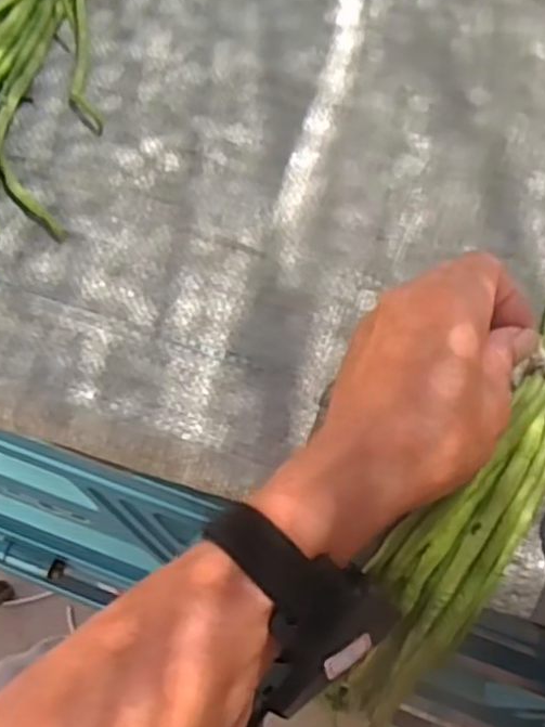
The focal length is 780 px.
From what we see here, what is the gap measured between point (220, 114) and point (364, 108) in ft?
0.31

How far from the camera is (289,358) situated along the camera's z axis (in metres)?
0.41

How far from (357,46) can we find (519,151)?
0.479 ft

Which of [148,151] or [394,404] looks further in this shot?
[148,151]

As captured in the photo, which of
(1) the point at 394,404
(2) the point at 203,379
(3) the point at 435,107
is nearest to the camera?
(1) the point at 394,404

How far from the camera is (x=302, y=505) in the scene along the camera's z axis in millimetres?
302

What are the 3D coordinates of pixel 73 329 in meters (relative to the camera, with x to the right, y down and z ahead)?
(-0.104, -0.018, 0.408)

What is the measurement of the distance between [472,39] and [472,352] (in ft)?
1.07

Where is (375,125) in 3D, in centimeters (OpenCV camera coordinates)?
(6.7, -15.4, 50.8)

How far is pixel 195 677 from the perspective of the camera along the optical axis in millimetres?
277

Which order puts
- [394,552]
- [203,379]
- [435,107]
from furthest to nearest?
1. [435,107]
2. [203,379]
3. [394,552]

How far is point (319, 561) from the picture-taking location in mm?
298

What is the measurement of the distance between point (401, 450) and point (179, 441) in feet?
0.39

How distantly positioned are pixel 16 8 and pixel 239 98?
165 millimetres

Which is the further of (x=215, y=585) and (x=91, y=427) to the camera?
(x=91, y=427)

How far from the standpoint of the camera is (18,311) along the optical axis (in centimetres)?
41.4

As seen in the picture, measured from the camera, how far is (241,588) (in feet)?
0.95

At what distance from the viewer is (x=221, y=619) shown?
28.4 cm

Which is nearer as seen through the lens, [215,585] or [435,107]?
[215,585]

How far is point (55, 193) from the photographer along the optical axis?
1.513 feet

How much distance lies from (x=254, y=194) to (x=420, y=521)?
222 millimetres

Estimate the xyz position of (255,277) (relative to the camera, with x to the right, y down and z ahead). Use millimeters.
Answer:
(-10, -48, 436)

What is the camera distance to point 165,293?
1.407ft
